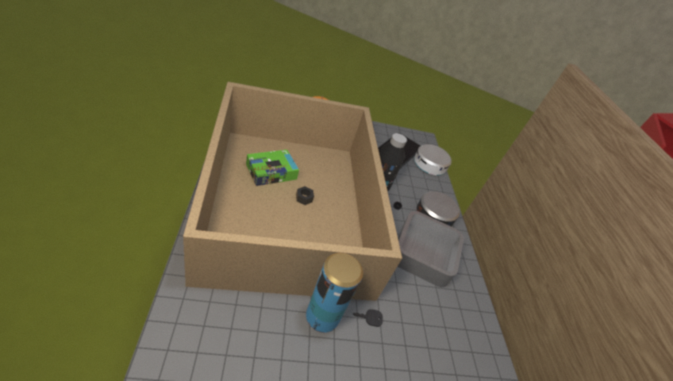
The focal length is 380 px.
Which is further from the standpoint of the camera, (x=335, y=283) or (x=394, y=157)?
(x=394, y=157)

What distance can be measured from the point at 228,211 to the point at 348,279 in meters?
0.299

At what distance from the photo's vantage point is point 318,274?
1.863 ft

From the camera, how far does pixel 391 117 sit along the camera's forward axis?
9.502 feet

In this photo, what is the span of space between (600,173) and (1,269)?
1.916 m

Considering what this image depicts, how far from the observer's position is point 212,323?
0.541m

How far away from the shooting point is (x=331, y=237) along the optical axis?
702mm

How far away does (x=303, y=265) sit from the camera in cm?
55.0

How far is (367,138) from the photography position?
2.534ft

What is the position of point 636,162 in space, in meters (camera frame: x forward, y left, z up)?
(0.722, -0.565, 0.053)

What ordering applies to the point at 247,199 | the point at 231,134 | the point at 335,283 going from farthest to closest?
the point at 231,134, the point at 247,199, the point at 335,283

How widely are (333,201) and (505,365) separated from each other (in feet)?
1.343

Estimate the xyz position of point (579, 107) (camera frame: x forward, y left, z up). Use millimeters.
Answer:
(881, -560, 191)

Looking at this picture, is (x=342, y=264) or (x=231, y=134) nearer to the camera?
(x=342, y=264)

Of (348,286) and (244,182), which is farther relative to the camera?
(244,182)

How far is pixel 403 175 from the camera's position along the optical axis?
0.895m

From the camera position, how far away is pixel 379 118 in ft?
9.309

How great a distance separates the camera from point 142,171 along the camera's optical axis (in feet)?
6.278

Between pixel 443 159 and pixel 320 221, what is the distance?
369 mm

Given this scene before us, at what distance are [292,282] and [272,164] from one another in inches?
10.69

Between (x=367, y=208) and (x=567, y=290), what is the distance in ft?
1.625

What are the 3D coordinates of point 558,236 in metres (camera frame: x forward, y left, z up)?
(0.880, -0.510, -0.107)

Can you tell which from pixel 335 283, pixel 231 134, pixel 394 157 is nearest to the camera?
pixel 335 283
